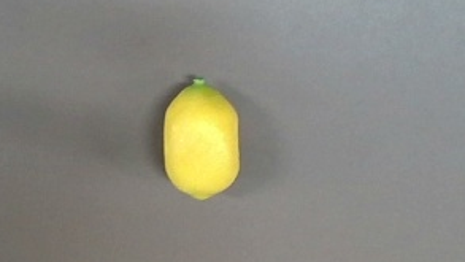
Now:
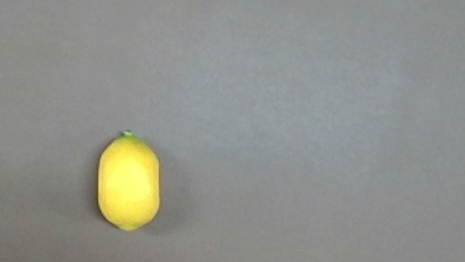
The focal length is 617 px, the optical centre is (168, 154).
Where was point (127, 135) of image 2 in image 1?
[198, 84]
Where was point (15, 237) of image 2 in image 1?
[71, 200]
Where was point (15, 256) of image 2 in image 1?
[73, 220]
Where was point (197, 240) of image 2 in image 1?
[285, 202]
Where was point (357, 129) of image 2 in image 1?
out of view
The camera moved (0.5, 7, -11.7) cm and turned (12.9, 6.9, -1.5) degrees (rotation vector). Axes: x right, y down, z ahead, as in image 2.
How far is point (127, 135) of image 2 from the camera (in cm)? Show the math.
Match in image 1: (198, 84)
Lens distortion: small
With the camera's turn undone = (198, 84) rotated by (-12.9, -6.9, 1.5) degrees = (123, 223)
Disparity in y = 223 − 135 = 88 px
Pixels from centre = 223 − 154 = 69 px
Depth = (focal length × move down − pixels from centre × move ahead) / disparity = (617 × 7 − 69 × (-11.7)) / 88 = (4319 − (-807.3)) / 88 = 5126.3 / 88 = 58.3 cm
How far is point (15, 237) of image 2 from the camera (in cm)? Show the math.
Match in image 1: (71, 200)
Lens distortion: small
With the camera's turn undone = (71, 200) rotated by (-12.9, -6.9, 1.5) degrees = (-17, 344)
Disparity in y = 344 − 237 = 107 px
Pixels from centre = 344 − 154 = 190 px
Depth = (focal length × move down − pixels from centre × move ahead) / disparity = (617 × 7 − 190 × (-11.7)) / 107 = (4319 − (-2223)) / 107 = 6542 / 107 = 61.1 cm
